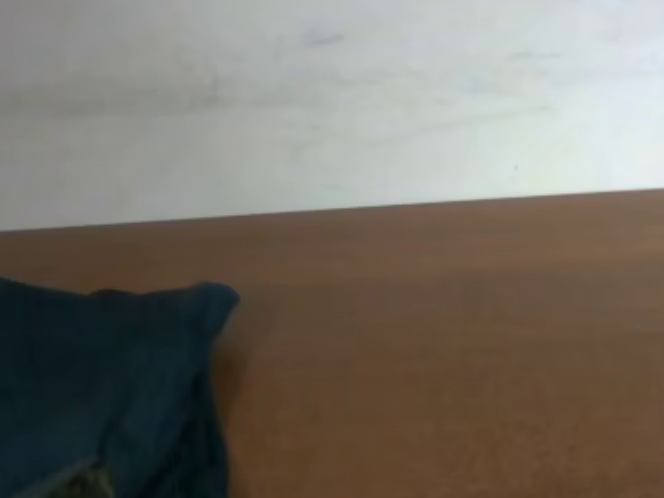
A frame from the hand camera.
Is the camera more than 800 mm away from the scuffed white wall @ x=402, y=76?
Nope.
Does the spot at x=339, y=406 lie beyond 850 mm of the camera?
Nope.
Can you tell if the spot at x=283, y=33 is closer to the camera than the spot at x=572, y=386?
Nope.
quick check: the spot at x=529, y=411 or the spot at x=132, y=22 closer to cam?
The spot at x=529, y=411.
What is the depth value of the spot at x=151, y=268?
553 mm.
